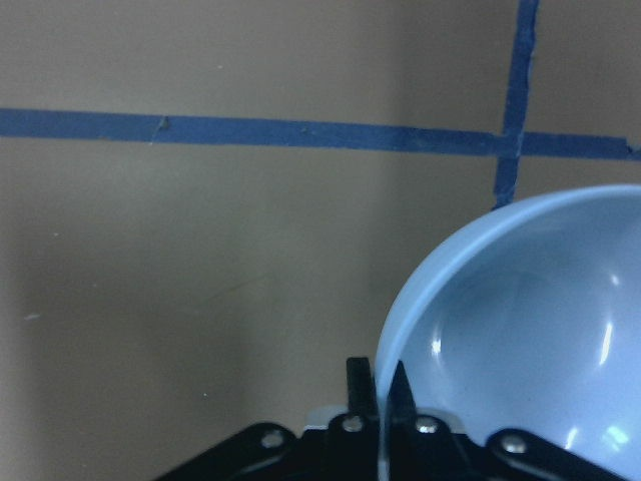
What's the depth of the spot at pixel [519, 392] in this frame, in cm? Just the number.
19.5

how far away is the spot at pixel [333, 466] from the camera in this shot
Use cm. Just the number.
9.4

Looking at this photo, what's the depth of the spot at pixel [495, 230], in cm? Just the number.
16.2

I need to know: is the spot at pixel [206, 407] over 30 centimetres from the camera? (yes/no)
no

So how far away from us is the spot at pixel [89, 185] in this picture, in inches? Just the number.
6.9

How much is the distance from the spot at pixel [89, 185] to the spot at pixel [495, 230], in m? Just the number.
0.150

